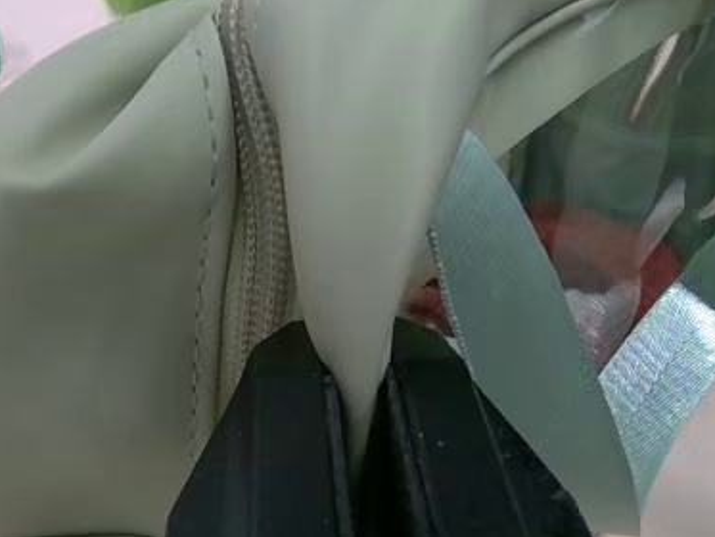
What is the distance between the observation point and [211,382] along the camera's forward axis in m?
0.105

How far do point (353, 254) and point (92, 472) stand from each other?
0.185 ft

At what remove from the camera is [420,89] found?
85 mm

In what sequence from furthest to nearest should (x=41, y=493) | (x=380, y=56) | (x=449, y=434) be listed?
1. (x=41, y=493)
2. (x=380, y=56)
3. (x=449, y=434)

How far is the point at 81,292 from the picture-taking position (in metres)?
0.097

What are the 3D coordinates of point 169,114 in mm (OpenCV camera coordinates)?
(-23, -19, 93)

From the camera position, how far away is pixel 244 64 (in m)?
0.095

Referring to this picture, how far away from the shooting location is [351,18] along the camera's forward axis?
0.092 m

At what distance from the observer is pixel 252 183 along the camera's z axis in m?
0.096

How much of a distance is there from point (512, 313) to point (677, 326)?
0.120 metres

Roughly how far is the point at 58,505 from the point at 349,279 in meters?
0.064

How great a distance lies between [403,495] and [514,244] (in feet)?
0.181

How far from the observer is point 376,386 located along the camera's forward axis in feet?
0.258

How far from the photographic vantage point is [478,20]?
0.095 m

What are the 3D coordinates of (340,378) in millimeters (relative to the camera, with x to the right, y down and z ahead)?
(-2, 12, 80)

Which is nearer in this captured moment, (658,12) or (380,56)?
(380,56)

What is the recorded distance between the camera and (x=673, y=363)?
21.0cm

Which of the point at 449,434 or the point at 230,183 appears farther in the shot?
the point at 230,183

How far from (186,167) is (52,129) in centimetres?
1.9

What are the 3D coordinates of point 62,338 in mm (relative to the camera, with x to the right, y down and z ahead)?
(-40, 9, 99)

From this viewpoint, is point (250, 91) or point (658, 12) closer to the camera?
point (250, 91)

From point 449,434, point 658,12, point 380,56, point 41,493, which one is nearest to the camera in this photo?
point 449,434
